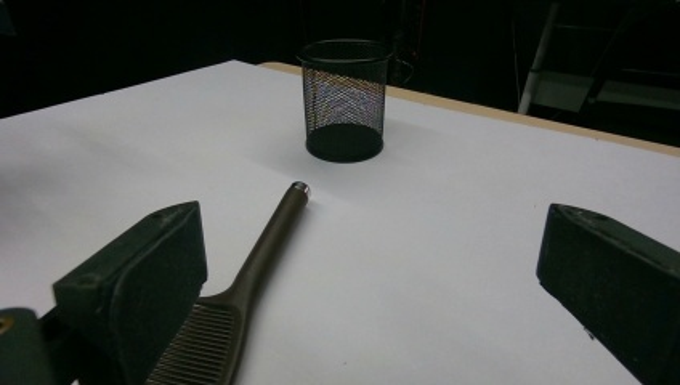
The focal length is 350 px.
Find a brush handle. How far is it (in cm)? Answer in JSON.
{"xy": [254, 275], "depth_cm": 20.9}
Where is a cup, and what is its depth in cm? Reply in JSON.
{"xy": [344, 63], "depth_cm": 28.8}
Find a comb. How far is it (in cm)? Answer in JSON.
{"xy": [199, 361], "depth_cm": 16.5}
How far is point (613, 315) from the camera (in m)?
0.068
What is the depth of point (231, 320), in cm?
18.6
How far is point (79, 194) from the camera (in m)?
0.302
